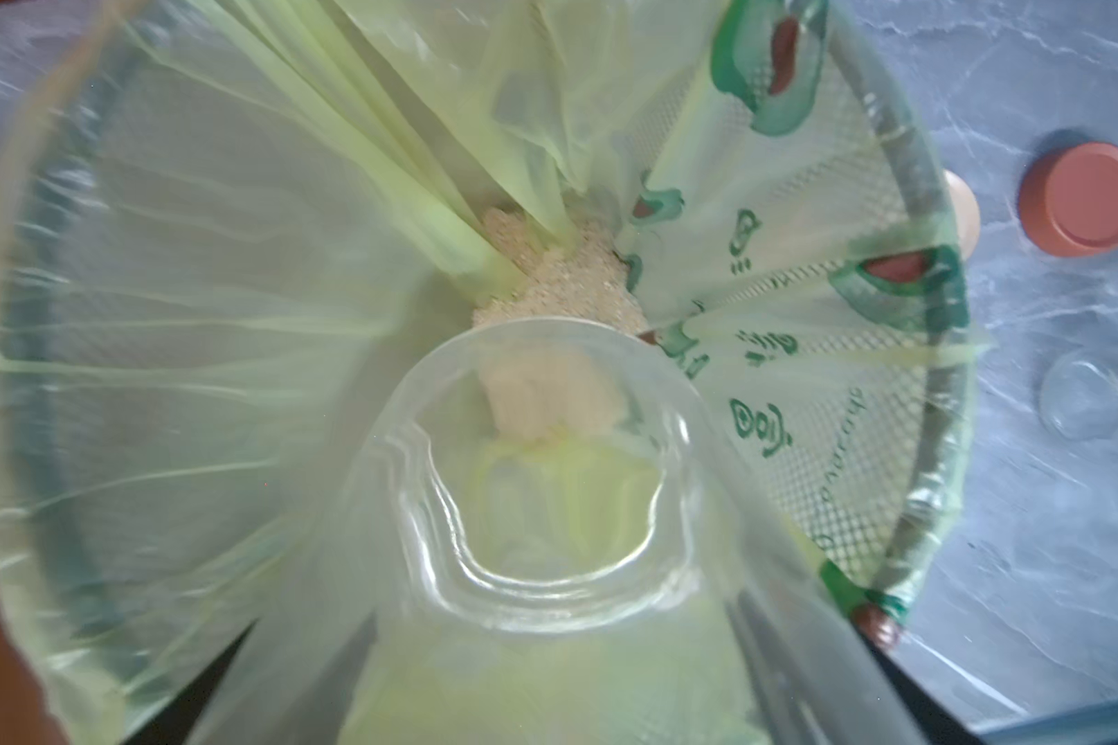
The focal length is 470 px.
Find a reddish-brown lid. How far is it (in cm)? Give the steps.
Location: (1087, 186)
Edges: (1069, 148), (1098, 252)
Size in the image = √((1098 − 1069)² + (252 − 148)²) = 108 px
Actual size ≈ 7.9 cm
Distance from the camera = focal length × actual size ÷ size in the image = 470 × 7.9 ÷ 108 = 34.4 cm
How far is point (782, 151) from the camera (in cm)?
14.9
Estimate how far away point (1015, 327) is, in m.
0.380
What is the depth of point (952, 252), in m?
0.114
